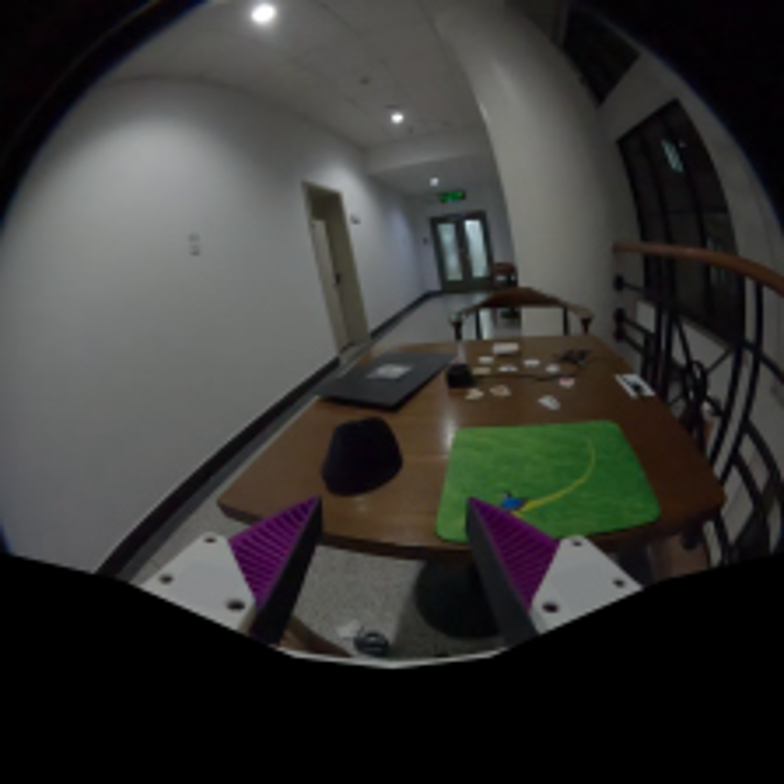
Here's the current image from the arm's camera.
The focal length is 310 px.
- From the camera's viewpoint, does the closed dark laptop sit closer or farther than the black cap at x=358, y=453?
- Farther
- Would a finger opening of 2 inches be too small for the black cap at x=358, y=453? (Y/N)
- Y
